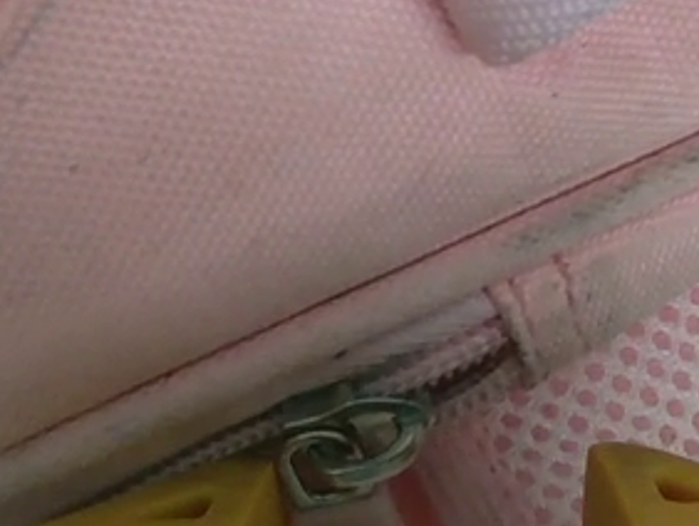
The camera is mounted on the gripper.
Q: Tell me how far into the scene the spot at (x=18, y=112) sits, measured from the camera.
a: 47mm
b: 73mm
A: b
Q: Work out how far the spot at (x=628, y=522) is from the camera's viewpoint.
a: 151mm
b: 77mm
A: b
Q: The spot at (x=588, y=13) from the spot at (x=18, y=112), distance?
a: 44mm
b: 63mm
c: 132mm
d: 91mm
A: a
